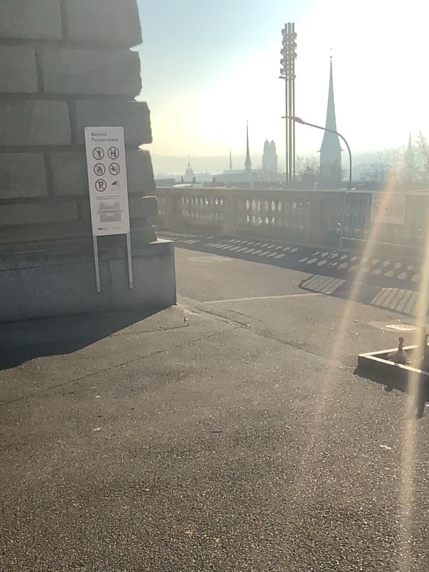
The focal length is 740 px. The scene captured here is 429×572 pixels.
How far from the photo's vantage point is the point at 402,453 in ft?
10.5

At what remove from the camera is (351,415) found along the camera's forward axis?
14.7 feet

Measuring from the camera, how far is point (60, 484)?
3565 millimetres

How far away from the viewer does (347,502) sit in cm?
335

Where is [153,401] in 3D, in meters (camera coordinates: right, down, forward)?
(-0.40, 0.76, 4.77)

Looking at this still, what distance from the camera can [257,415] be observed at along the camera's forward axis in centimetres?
454

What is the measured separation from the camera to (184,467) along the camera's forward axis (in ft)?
12.4

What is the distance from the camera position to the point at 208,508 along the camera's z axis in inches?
130

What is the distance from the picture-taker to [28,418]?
4502 millimetres

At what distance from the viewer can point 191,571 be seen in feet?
9.10
